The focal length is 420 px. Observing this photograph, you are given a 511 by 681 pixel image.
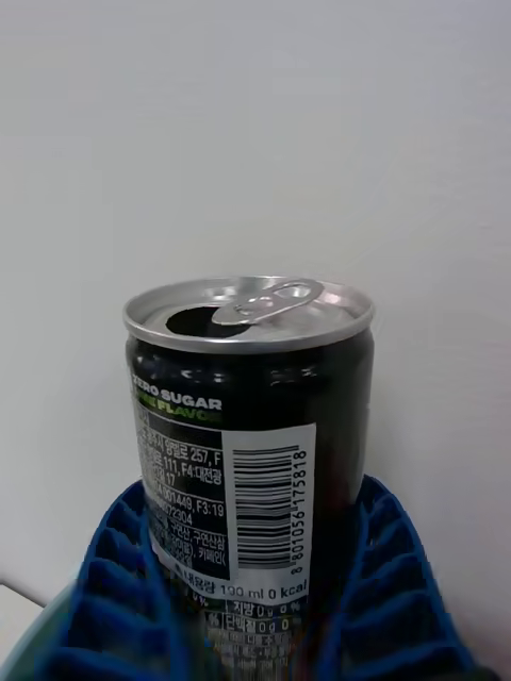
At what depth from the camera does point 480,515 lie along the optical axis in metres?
0.160

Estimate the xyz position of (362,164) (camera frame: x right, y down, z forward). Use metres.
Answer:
(0.036, -0.058, 0.136)

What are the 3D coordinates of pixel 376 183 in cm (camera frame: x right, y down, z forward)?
(4.1, -5.2, 13.6)

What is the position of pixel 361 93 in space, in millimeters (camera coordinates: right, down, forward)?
(34, -78, 129)

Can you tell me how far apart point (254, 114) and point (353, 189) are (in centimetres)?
4.3

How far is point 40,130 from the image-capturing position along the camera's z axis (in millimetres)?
177

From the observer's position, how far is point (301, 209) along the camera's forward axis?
14.8cm

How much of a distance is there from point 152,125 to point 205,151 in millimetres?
24

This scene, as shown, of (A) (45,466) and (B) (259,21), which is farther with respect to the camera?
(A) (45,466)

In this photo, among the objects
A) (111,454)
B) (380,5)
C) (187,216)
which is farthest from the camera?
(111,454)

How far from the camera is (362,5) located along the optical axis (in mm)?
121

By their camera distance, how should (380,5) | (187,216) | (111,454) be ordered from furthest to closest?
(111,454) > (187,216) > (380,5)

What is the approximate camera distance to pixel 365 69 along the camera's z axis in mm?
126

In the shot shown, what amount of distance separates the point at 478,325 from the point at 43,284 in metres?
0.195

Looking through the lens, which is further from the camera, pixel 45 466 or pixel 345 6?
pixel 45 466

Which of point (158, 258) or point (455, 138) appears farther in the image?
point (158, 258)

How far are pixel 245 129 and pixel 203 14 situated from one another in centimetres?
3.8

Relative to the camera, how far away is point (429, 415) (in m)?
0.157

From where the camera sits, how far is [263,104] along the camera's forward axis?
0.460ft

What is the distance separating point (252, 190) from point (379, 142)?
46mm

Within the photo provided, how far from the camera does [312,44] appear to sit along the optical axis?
0.422ft

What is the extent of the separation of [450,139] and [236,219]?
7.5cm

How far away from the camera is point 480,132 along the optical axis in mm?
121
